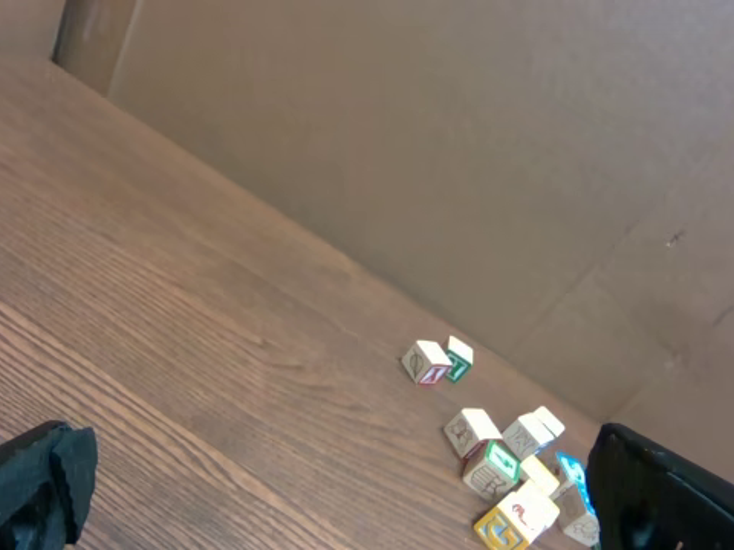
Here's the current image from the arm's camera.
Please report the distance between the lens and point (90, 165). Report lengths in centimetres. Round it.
About 47 cm

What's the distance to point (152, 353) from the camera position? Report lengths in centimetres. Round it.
About 32 cm

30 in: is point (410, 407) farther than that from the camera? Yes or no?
No

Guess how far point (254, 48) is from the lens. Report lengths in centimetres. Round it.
About 60 cm

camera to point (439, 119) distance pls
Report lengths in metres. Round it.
About 0.58 m

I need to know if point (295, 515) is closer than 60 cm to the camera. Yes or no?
Yes

